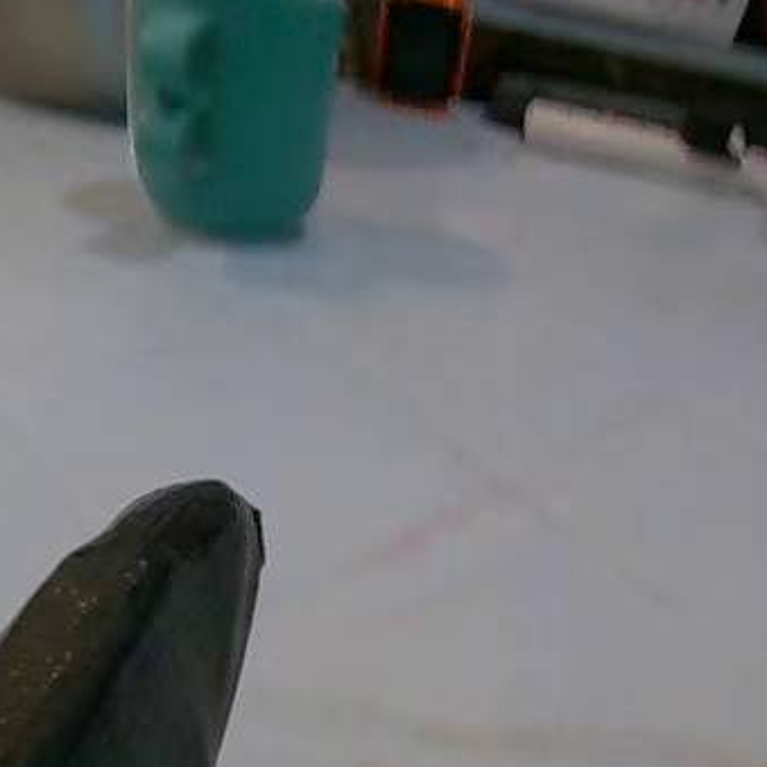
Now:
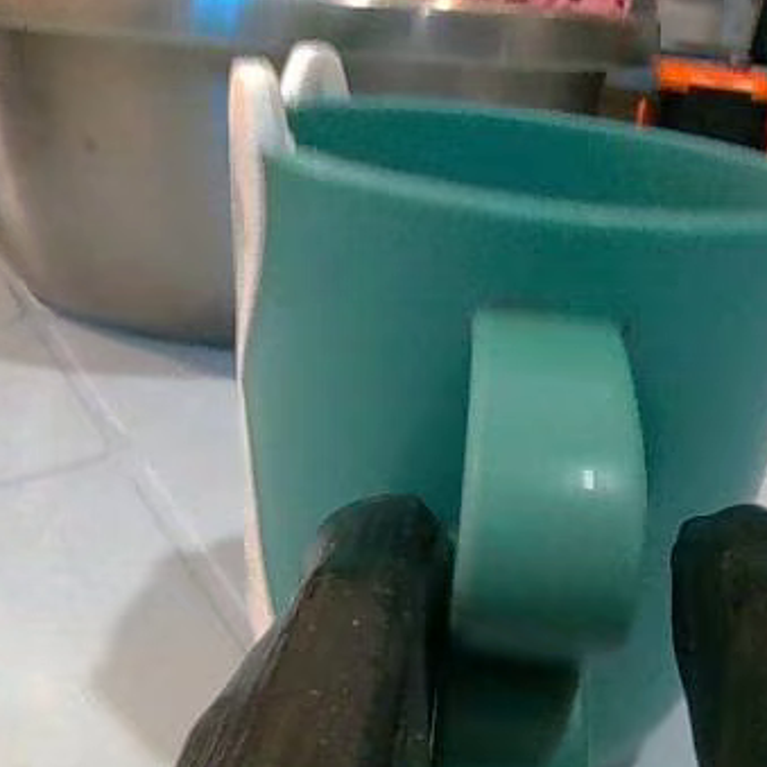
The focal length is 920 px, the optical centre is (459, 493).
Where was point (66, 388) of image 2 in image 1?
[14, 119]
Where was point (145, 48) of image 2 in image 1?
out of view
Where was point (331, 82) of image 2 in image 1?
out of view
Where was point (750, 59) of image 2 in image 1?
out of view
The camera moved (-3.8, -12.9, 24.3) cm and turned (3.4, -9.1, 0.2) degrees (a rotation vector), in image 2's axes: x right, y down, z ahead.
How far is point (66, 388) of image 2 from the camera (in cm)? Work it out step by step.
Match in image 1: (14, 119)
Lens distortion: small
Without the rotation = (14, 119) rotated by (-3.4, 9.1, -0.2) degrees = (189, 202)
Parallax in y = 202 - 388 = -186 px
Pixels from centre = 202 - 493 = -291 px
Depth = (focal length * move down - pixels from centre * move ahead) / parallax = (920 * (-12.9) - (-291) * 24.3) / (-186) = (-11868 - (-7071.3)) / (-186) = -4796.7 / (-186) = 25.8 cm
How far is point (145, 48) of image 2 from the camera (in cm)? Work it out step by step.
Match in image 1: out of view, so can't triangulate
Estimated depth ≈ 22.4 cm
